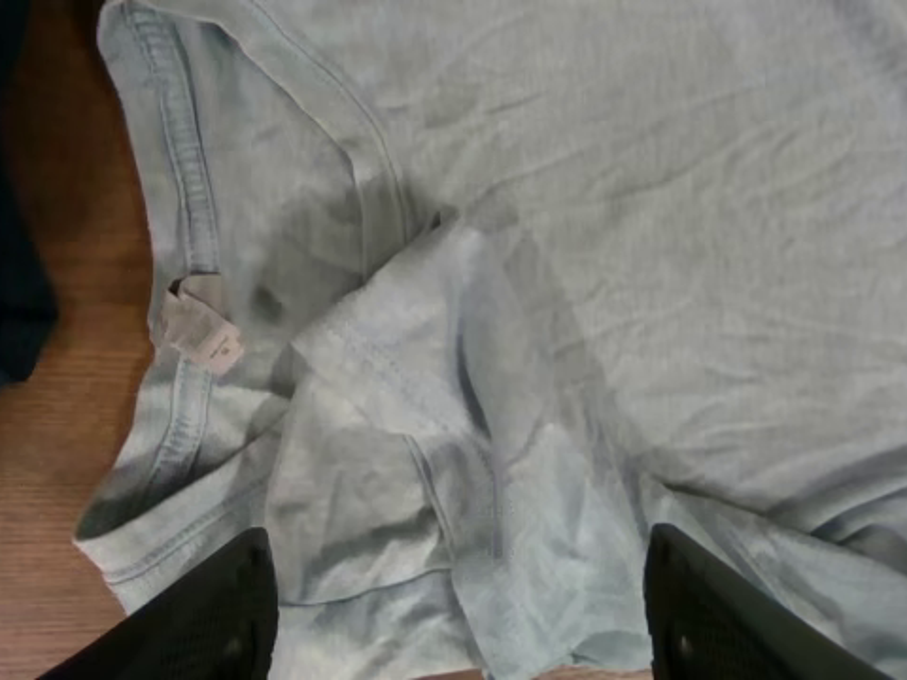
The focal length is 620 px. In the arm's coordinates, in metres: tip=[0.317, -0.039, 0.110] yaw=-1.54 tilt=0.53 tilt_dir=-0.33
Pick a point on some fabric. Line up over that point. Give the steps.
Fabric: at (713, 333)
Going straight down, the gripper lands at: (391, 452)
Gap right in the picture ≈ 0.126 m
Gap up in the picture ≈ 0.043 m
Picture right, in the arm's axes = (cos(yaw), sin(yaw)) = (cos(-1.54), sin(-1.54)) = (0.031, -1.000)
Picture up, in the arm's axes = (-sin(yaw), cos(yaw)) = (1.000, 0.031)
Move = gap right × picture right + gap up × picture up = 0.126 × (0.031, -1.000) + 0.043 × (1.000, 0.031) = (0.047, -0.125) m
New position = tip + move = (0.317, -0.039) + (0.047, -0.125) = (0.364, -0.164) m
Length of the move = √(0.047² + (-0.125)²) = 0.134 m
Lined up to begin with (within 0.02 m)? 0.134 ≥ 0.02, so no
